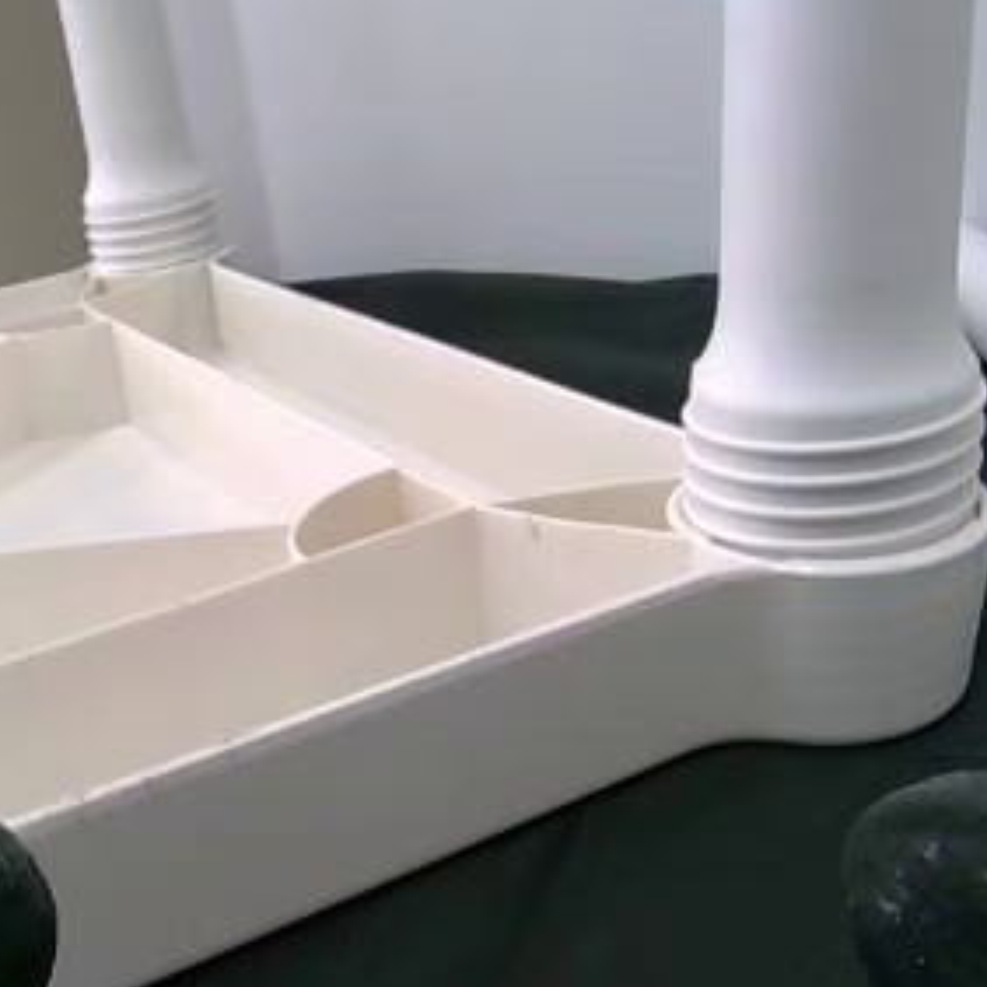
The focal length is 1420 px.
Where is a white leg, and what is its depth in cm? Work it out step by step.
Position in the image: (838, 379)
Edges: (723, 211), (957, 223)
Size in pixels = √((957 − 723)² + (223 − 211)²) = 234 px
Actual size ≈ 3.5 cm
Depth = focal length × actual size / size in pixels = 1420 × 3.5 / 234 = 21.2 cm
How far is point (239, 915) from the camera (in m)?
0.21
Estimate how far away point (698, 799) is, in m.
0.23
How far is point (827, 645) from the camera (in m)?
0.23
